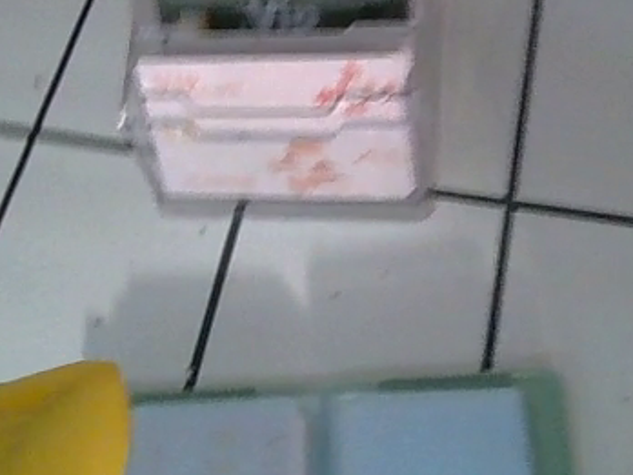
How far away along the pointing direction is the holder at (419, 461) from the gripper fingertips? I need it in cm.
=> approximately 8.3 centimetres
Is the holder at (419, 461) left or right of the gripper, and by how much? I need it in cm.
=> 1.3 centimetres right
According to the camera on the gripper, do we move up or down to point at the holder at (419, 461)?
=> down
